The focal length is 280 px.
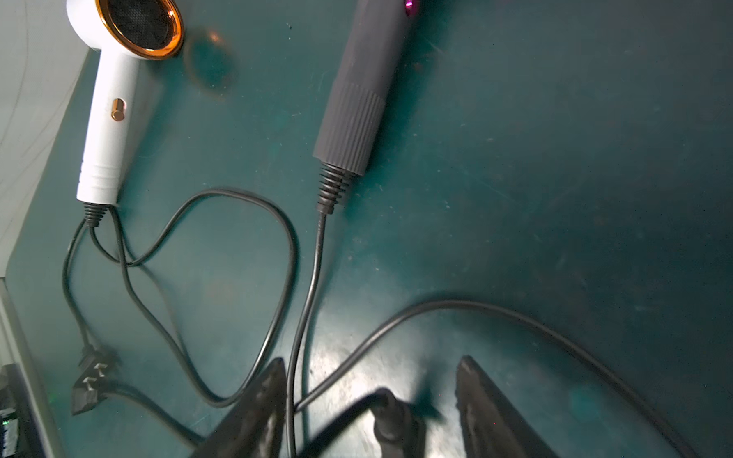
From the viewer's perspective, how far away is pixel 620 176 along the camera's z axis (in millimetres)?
127

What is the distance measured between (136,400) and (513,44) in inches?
15.83

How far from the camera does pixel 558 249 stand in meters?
0.134

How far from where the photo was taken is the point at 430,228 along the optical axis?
16.4cm

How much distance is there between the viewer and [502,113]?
0.505 feet

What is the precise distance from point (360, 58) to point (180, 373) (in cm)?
27.7

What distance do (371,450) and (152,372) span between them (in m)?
0.225

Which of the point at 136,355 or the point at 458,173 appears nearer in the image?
the point at 458,173

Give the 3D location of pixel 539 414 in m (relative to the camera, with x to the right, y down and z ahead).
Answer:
(0.080, 0.079, 0.130)

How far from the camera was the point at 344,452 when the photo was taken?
17.0 centimetres

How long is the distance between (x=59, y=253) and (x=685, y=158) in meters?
0.650

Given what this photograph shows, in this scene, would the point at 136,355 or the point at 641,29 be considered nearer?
the point at 641,29

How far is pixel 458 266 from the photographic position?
154 mm

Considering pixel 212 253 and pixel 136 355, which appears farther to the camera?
pixel 136 355

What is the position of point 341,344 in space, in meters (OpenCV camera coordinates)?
(-0.016, 0.069, 0.180)

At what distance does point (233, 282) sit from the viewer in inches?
9.10

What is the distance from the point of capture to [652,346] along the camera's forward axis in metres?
0.116

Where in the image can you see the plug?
(391,418)
